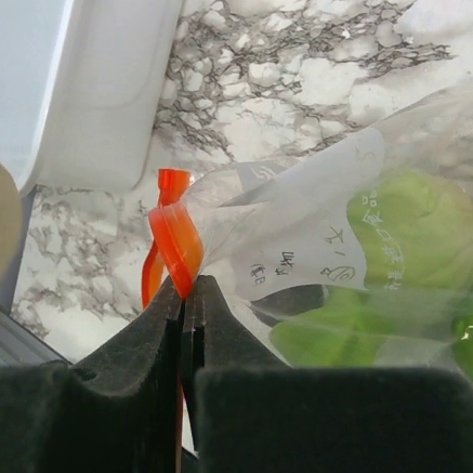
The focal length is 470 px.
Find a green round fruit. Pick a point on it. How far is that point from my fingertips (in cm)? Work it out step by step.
Where the fingertips would meet: pixel (190, 284), depth ~ 14.9 cm
Green round fruit: pixel (420, 231), depth ~ 25.4 cm
Forward = object depth - fingertip depth = 25.4 - 14.9 = 10.5 cm
Right of the fingertips ~ 12.0 cm
Down from the fingertips ~ -1.6 cm
Straight-line distance = sqrt(forward**2 + right**2 + down**2) = sqrt(10.5**2 + 12.0**2 + (-1.6)**2) = 16.0 cm
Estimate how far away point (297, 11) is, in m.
0.421
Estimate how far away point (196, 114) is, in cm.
49.1
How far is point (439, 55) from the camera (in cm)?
33.3
